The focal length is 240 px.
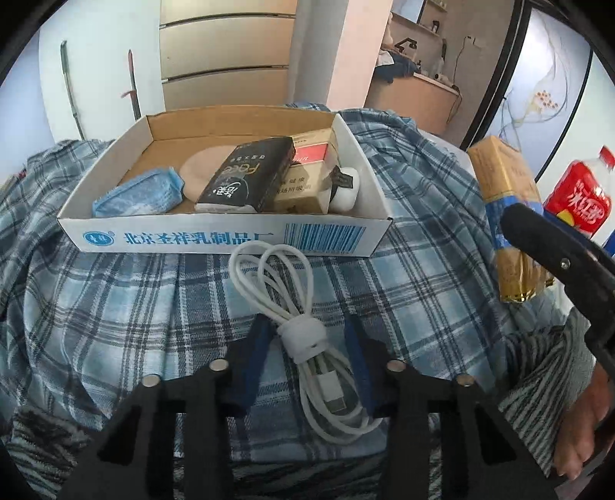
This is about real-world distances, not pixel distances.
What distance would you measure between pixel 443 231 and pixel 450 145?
338 millimetres

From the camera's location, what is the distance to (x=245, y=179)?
12.7 centimetres

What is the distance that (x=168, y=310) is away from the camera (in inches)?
4.79

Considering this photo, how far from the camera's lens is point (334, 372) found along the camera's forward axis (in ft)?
0.351

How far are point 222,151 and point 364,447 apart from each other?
0.246 metres

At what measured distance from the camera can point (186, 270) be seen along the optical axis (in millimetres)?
139

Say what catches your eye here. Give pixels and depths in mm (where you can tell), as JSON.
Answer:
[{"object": "shirt", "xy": [115, 307], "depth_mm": 113}, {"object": "coiled white charging cable", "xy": [303, 330]}, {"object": "box", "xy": [215, 239], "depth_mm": 133}]

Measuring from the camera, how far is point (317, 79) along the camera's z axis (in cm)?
101.9

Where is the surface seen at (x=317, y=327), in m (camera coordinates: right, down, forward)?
(0.005, 0.032, 0.109)

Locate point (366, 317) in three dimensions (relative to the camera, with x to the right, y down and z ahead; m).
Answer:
(0.037, 0.036, 0.141)

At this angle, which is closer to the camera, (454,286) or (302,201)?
(302,201)

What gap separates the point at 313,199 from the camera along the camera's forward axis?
135 mm

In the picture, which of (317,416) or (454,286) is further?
(454,286)

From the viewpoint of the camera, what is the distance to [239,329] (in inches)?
4.88

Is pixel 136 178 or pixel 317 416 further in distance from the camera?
pixel 136 178

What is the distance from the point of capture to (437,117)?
127.6cm

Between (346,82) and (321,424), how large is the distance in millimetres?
1312

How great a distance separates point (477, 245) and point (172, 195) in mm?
268
